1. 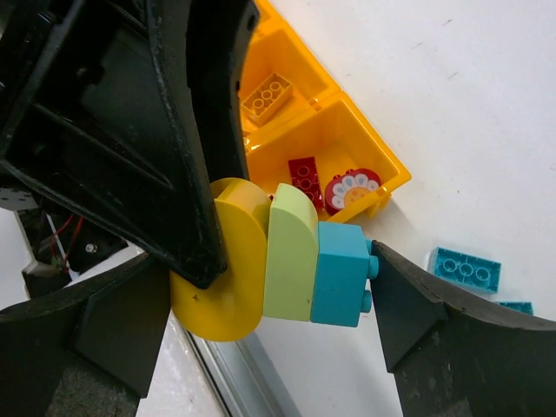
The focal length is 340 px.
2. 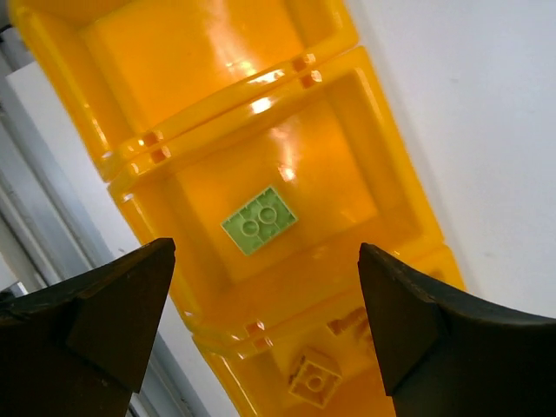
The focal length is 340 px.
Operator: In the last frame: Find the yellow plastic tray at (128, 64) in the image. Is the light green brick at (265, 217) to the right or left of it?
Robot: Right
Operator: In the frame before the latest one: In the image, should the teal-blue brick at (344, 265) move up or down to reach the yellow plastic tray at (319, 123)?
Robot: Up
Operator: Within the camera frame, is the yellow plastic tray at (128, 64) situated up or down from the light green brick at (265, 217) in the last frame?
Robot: Up
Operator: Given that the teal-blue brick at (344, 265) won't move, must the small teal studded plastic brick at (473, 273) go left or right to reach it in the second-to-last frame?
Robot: Left
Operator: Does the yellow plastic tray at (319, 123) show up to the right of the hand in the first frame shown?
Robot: Yep
